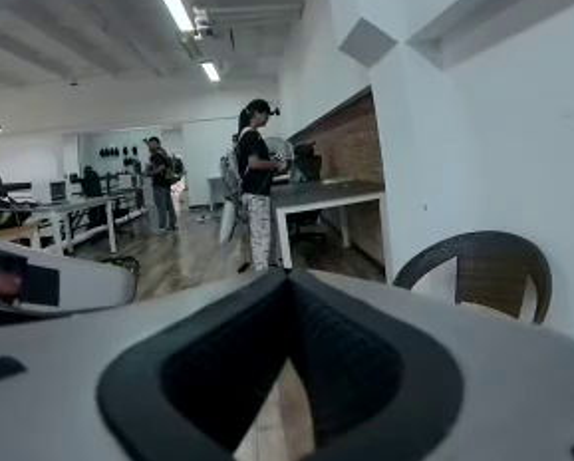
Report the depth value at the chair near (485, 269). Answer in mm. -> 1018 millimeters
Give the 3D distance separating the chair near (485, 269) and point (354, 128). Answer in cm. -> 181.4 centimeters
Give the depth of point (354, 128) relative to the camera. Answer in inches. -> 98.1 inches
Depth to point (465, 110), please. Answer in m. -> 1.041 meters
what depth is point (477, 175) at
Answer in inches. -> 43.0 inches
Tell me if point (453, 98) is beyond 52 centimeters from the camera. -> yep
